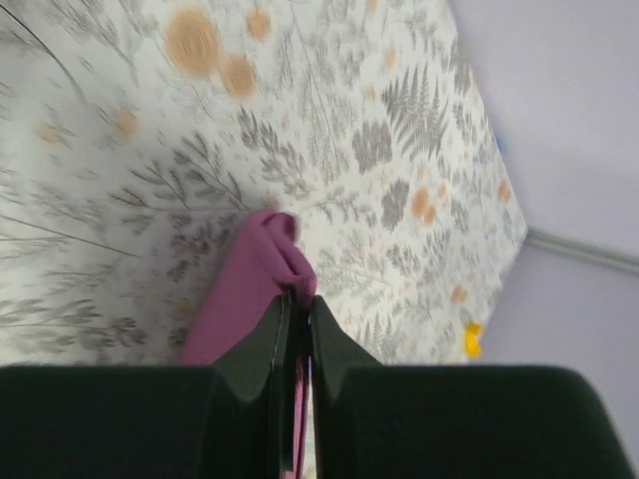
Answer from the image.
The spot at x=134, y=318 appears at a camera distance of 0.292 m.
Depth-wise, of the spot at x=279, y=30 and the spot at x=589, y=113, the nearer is the spot at x=279, y=30.
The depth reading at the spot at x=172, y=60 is 0.261 m.
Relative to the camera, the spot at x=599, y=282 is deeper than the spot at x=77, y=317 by 0.649 m.
